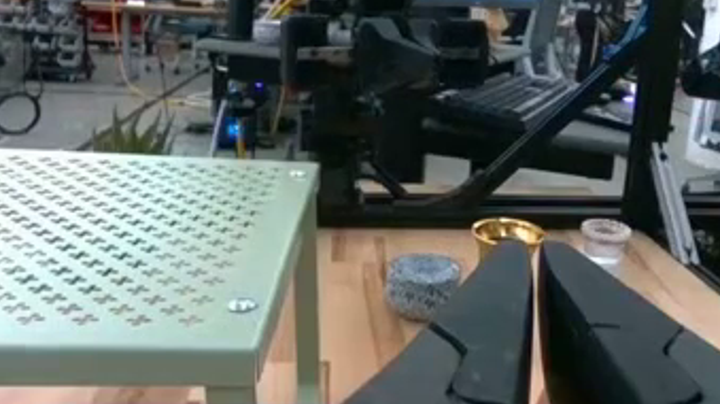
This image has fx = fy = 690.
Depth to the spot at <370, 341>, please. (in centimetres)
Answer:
About 53 centimeters
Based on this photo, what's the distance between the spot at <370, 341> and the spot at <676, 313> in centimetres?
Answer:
About 27 centimeters
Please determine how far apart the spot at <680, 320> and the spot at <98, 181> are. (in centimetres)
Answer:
About 47 centimeters
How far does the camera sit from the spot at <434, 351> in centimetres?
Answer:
About 7 centimeters
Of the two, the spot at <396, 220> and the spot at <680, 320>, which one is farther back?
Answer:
The spot at <396, 220>
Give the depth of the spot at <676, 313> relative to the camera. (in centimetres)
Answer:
About 57 centimeters
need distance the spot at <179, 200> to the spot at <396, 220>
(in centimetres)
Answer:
About 45 centimeters
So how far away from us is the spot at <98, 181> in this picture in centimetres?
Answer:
About 36 centimeters
